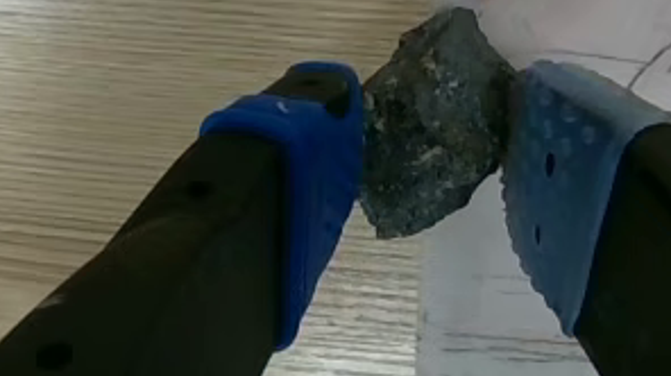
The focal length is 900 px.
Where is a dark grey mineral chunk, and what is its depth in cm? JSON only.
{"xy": [440, 96], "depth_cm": 13.2}
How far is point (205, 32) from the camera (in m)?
0.136
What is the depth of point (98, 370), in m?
0.075
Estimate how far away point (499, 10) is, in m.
0.114
